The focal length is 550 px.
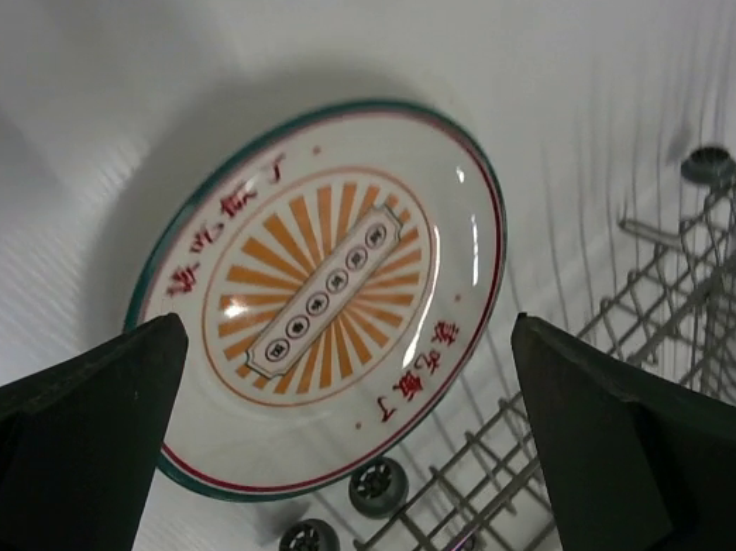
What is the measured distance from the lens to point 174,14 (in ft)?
0.581

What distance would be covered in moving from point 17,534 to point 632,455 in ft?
0.293

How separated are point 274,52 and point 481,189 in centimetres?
12.0

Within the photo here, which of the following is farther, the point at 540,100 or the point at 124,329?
the point at 540,100

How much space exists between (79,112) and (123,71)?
0.063 ft

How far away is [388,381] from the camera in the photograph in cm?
31.2

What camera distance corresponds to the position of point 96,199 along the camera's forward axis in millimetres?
188

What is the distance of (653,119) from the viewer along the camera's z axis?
378 millimetres

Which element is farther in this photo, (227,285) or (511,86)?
(511,86)

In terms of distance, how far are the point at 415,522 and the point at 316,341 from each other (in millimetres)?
207

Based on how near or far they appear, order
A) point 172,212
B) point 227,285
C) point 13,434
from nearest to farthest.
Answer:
1. point 13,434
2. point 172,212
3. point 227,285

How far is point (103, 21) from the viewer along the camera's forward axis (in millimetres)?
167

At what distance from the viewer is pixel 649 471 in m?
0.076

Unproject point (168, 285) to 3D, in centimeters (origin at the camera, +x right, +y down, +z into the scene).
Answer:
(-7.3, 0.4, 20.2)

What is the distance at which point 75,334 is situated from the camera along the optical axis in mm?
204

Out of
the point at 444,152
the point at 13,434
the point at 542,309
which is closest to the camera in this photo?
the point at 13,434

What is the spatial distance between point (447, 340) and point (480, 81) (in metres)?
0.142

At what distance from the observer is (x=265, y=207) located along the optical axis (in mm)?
222

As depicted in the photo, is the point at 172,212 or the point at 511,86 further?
the point at 511,86

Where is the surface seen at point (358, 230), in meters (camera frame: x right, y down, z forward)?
(-0.004, -0.021, 0.257)

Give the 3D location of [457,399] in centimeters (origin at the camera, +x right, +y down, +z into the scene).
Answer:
(6.1, 8.4, 37.6)

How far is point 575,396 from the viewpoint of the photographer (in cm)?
10.2

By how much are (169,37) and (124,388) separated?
12.3cm
